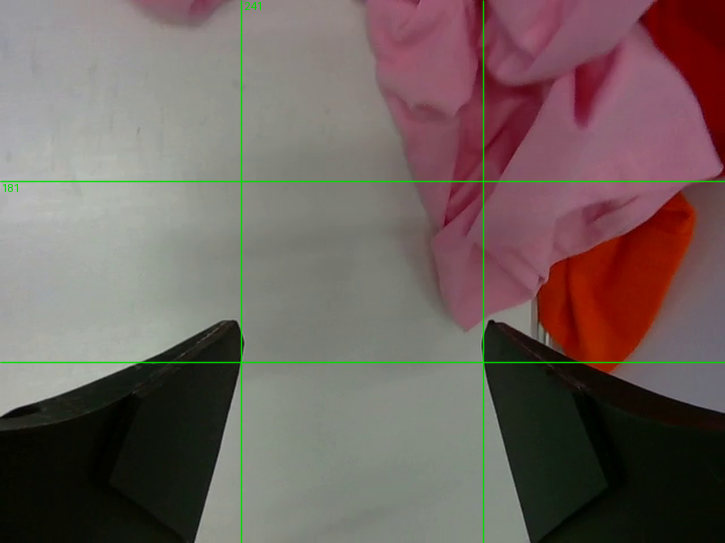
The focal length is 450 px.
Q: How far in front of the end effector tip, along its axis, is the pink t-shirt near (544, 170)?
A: The fingertips would draw level with the pink t-shirt near (544, 170) after a forward move of 7.9cm.
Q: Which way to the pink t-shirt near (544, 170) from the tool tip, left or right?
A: Relative to my fingers, the pink t-shirt near (544, 170) is on my right.
